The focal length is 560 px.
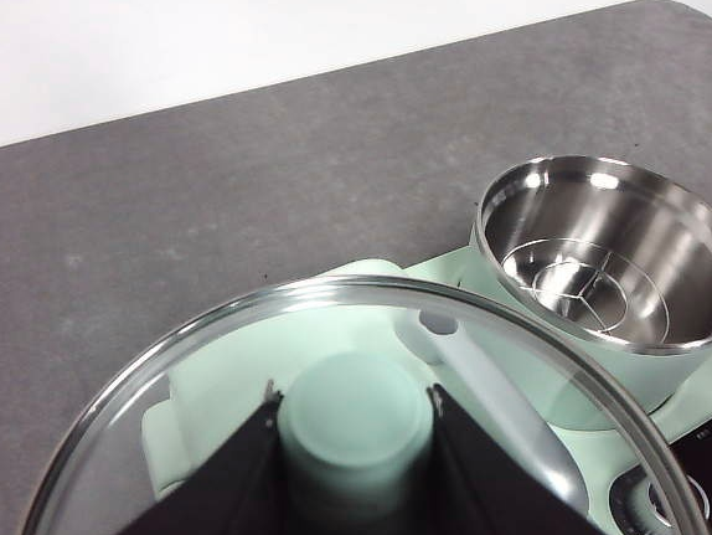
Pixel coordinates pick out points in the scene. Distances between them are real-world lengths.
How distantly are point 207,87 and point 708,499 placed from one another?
0.61m

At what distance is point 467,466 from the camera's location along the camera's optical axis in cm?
8.6

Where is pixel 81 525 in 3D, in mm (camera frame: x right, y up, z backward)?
(-69, -65, -142)

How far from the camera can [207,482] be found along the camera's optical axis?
0.273 feet

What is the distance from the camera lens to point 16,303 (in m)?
0.46

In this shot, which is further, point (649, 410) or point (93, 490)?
point (649, 410)

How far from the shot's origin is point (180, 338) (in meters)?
0.17

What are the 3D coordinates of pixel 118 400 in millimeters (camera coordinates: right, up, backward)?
(-66, -37, -158)

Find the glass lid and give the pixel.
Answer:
(359, 427)

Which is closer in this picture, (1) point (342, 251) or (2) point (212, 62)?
(1) point (342, 251)

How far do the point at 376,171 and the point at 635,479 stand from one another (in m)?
0.37

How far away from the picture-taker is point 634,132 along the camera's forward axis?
0.65 metres

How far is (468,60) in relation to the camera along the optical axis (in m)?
0.75

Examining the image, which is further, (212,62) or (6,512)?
(212,62)

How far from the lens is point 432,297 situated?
0.626 feet

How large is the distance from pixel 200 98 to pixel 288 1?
0.15m

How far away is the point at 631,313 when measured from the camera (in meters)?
0.38

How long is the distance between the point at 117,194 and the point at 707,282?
49.8cm
